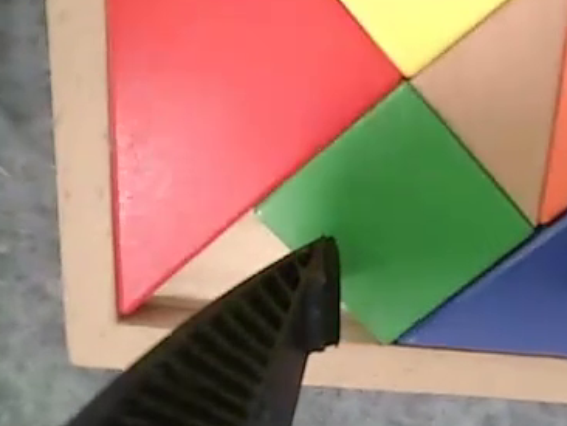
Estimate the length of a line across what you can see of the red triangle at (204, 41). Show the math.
Physical span ≈ 4.3 cm
Edge pixels: (108, 45), (365, 35)
Span in pixels = √((365 − 108)² + (45 − 35)²) = 257 px
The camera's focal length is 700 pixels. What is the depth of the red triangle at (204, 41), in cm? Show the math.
Depth = focal length × physical span / span in pixels = 700 × 4.3 / 257 = 11.7 cm
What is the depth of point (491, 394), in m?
0.13
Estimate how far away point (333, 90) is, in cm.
11.8
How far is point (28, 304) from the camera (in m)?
0.14
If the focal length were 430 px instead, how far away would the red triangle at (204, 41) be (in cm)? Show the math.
Depth = focal length × physical span / span in pixels = 430 × 4.3 / 257 = 7.2 cm
